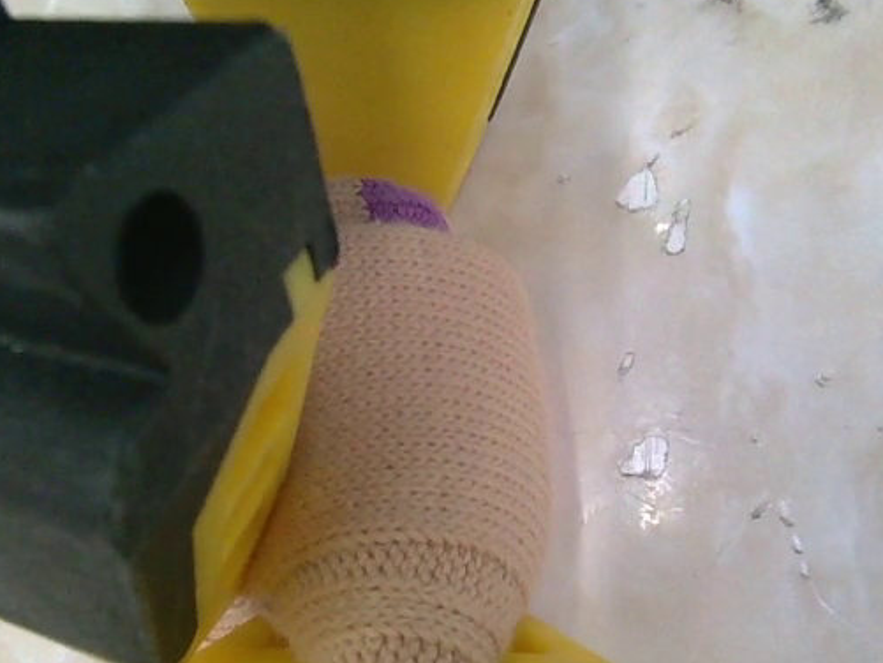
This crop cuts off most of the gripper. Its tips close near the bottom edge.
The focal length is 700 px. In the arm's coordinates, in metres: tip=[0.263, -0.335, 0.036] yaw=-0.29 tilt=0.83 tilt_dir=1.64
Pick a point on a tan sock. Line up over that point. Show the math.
Tan sock: pixel (413, 485)
Going straight down, the gripper lands at: (397, 655)
Offset right in the picture ≈ 0.011 m
Offset up in the picture ≈ 0.018 m
Picture right, in the arm's axes = (cos(yaw), sin(yaw)) = (cos(-0.29), sin(-0.29)) = (0.958, -0.286)
Picture up, in the arm's axes = (-sin(yaw), cos(yaw)) = (0.286, 0.958)
Move = offset right · picture right + offset up · picture up = 0.011 · (0.958, -0.286) + 0.018 · (0.286, 0.958) = (0.016, 0.014) m
Target = tip + move = (0.263, -0.335) + (0.016, 0.014) = (0.279, -0.321) m
Distance to move = √(0.016² + 0.014²) = 0.021 m
Lined up before the move (within 0.02 m)? 0.021 ≥ 0.02, so no
